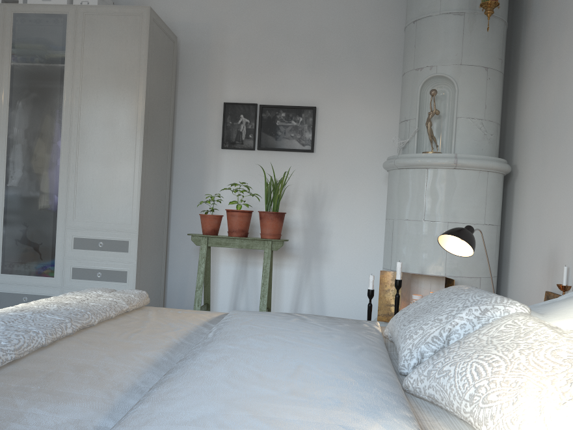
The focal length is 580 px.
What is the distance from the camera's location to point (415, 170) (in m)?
3.47

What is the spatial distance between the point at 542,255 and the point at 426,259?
629 mm

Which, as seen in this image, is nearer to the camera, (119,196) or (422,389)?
(422,389)

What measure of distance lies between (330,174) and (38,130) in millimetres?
3624

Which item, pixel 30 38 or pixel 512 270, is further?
pixel 30 38

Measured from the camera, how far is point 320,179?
422cm

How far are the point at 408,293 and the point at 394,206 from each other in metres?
0.56

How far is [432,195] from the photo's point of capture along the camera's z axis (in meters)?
3.40

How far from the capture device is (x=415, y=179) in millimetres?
3467

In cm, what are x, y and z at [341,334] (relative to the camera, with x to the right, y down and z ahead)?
(15, 33, 160)

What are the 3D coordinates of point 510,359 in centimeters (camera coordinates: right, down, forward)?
(43, 28, 112)

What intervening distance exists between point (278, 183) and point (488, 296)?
2290mm

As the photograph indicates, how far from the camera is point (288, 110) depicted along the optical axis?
4.23m

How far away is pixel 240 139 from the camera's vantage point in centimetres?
427

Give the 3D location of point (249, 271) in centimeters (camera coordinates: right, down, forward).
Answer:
(-28, 42, 426)

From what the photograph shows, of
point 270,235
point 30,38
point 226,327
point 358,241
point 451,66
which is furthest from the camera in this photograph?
point 30,38

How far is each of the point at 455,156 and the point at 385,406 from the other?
252 centimetres

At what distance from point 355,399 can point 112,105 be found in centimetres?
298

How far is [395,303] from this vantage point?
3236 mm

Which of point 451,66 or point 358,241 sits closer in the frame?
point 451,66

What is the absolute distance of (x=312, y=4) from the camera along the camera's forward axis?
13.9ft

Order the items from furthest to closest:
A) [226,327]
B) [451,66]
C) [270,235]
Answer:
1. [270,235]
2. [451,66]
3. [226,327]

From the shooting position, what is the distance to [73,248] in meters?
3.61
